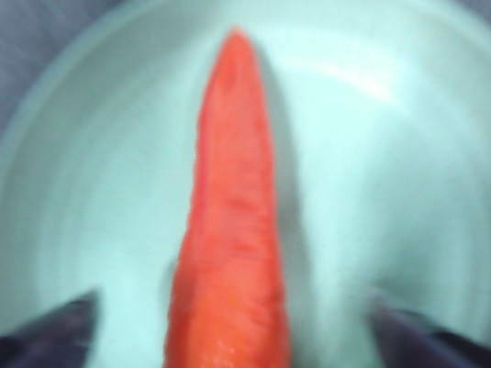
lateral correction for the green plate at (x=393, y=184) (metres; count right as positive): +0.058
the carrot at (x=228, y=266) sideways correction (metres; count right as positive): -0.002
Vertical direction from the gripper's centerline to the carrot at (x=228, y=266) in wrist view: up
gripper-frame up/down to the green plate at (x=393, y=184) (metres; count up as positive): +0.030
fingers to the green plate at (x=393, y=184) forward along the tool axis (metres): 0.030
